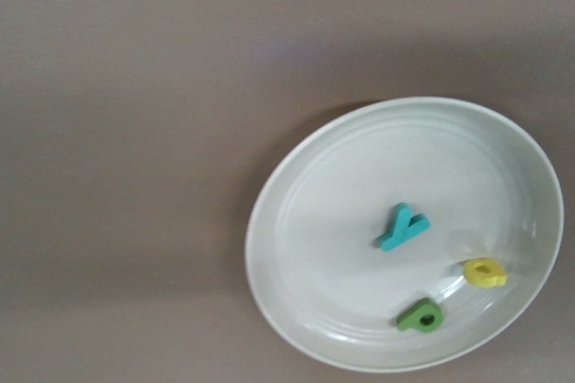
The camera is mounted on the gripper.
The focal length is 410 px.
Width-wise, the beige plate comes in at 19.5 cm.
